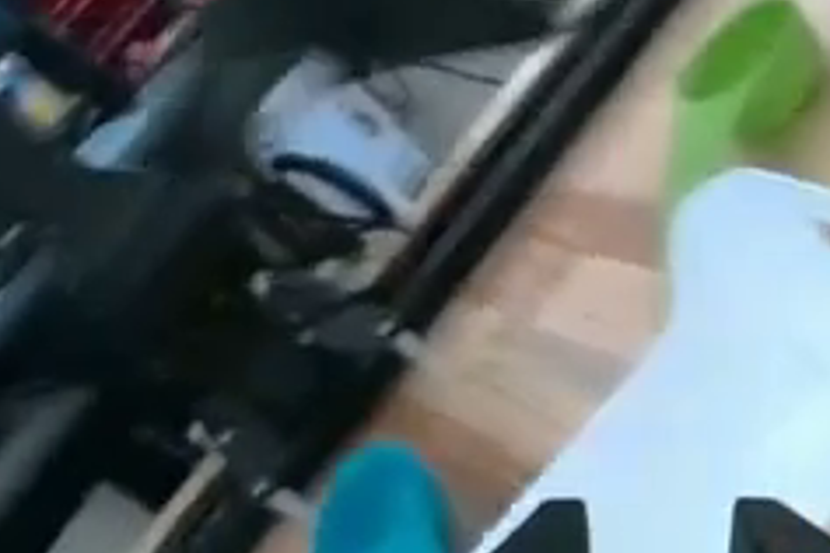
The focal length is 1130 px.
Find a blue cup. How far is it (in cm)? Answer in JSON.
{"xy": [386, 519], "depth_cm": 47.8}
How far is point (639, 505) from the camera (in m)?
0.351
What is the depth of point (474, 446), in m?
0.519
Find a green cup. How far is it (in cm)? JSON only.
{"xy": [754, 75], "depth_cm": 47.7}
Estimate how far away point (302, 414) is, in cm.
62.7
